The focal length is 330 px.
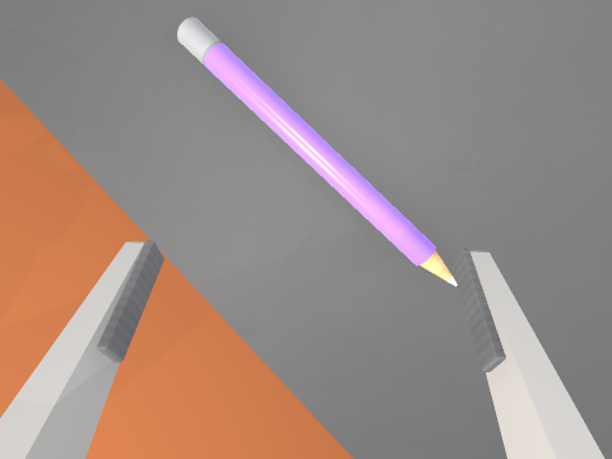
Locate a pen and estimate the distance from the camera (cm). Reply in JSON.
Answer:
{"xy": [310, 145], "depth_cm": 10.7}

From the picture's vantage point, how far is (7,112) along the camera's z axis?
0.517 metres

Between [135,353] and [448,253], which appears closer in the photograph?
[448,253]

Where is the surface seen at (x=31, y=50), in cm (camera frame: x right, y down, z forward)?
(-10.5, -6.9, 13.4)

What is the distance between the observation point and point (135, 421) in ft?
1.308

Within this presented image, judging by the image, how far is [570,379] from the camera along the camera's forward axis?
0.118 meters

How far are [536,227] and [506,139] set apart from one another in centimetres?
3.1

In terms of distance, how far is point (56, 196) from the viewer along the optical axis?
19.48 inches

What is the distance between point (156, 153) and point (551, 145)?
0.137 meters

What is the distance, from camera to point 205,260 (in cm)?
14.5

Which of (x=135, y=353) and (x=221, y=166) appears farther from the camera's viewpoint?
(x=135, y=353)

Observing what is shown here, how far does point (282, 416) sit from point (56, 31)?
0.575 meters

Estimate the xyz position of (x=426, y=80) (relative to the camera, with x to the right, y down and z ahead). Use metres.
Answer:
(0.037, -0.045, 0.100)

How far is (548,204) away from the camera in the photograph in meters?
0.101

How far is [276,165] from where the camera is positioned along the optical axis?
0.400ft

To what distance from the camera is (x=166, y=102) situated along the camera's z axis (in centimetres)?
12.6

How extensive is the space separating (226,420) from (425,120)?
1.662 ft
